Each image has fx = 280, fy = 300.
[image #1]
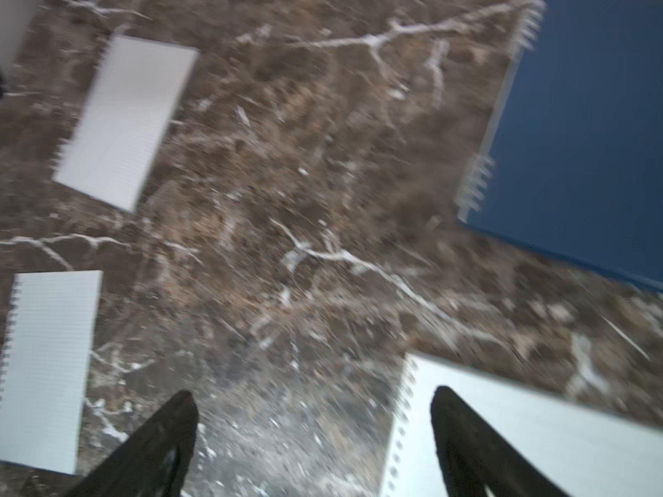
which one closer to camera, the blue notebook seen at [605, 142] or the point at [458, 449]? The point at [458, 449]
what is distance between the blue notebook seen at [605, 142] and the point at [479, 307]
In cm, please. 15.2 cm
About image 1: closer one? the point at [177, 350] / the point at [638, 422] The point at [638, 422]
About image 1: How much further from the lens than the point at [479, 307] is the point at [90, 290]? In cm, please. 8.0 cm
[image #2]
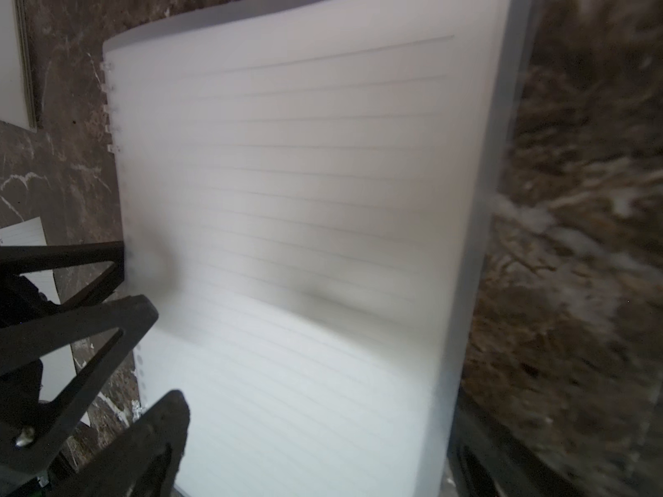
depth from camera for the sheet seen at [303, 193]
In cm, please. 10.9 cm
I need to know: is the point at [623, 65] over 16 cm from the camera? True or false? False
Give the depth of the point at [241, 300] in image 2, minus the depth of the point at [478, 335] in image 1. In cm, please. -10.0 cm
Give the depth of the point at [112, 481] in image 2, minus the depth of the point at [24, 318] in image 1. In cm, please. -26.9 cm
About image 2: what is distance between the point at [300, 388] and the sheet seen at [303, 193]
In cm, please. 8.2 cm
